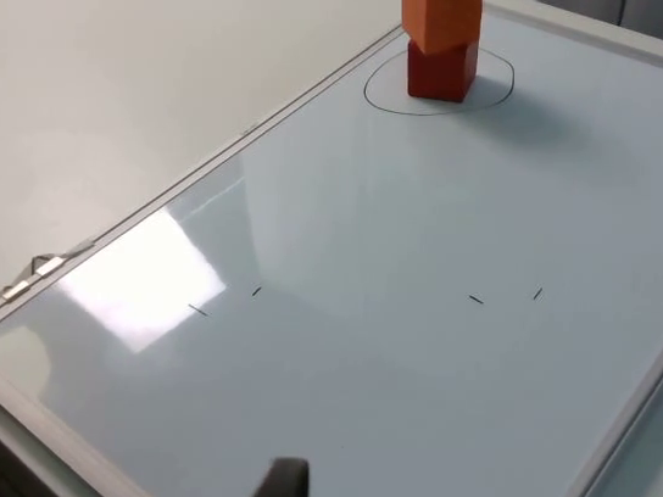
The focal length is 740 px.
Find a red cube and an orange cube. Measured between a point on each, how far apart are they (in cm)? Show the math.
Red cube: pixel (443, 76), depth ≈ 63.7 cm
Orange cube: pixel (440, 24), depth ≈ 59.4 cm
Offset across the image ≈ 2.8 cm
Depth offset = 63.7 - 59.4 = 4.3 cm
Straight-line distance = √(offset across the image² + depth offset²) = √(2.8² + 4.3²) = 5.1 cm
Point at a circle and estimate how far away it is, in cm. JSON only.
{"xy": [385, 94], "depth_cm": 66.9}
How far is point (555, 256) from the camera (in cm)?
52.3
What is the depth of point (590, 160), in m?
0.590
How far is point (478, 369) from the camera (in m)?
0.463
